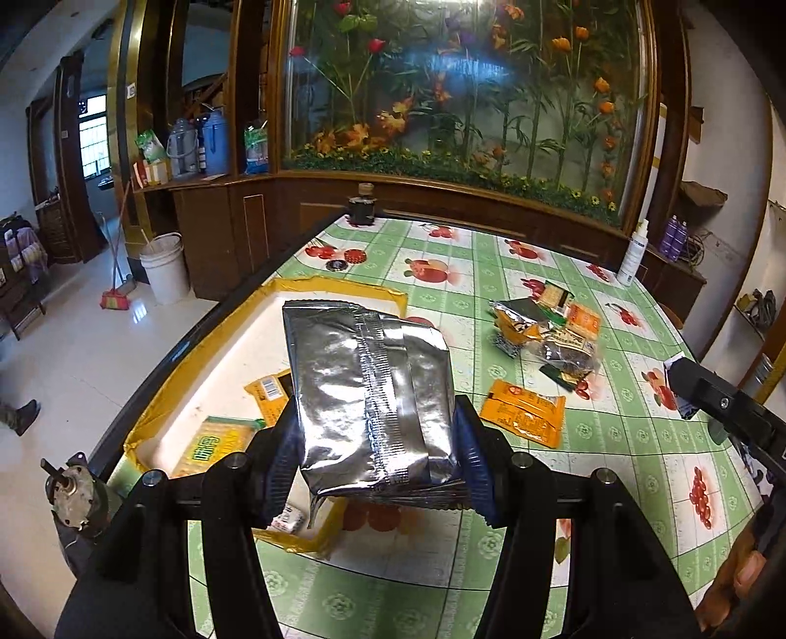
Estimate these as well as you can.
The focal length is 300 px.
1. For a grab at the centre of this view, which way would the grab be too far relative to the white bucket seen at (162,256), left or right?
right
2. Suppose both were swapped for identical balls at the same spots. Which ball would appear larger, the white bottle seen at (631,265) or the silver wrapper seen at (372,380)?
the silver wrapper
3. Moving the white bucket seen at (162,256) away from the photo's centre by pushing: which side is the pusher on, left or right?
right
4. If the silver wrapper seen at (372,380) and the white bottle seen at (631,265) were towed in a line straight toward the camera, would the white bottle seen at (631,265) be in front?
no
5. If every pixel's x is replaced by image width minus x, does the silver wrapper seen at (372,380) then sit to the right or left of the white bottle seen at (631,265)?
right
6. Which of the silver wrapper seen at (372,380) or the white bucket seen at (162,256) would a compact lightbox less easily hold for photographing?
the white bucket
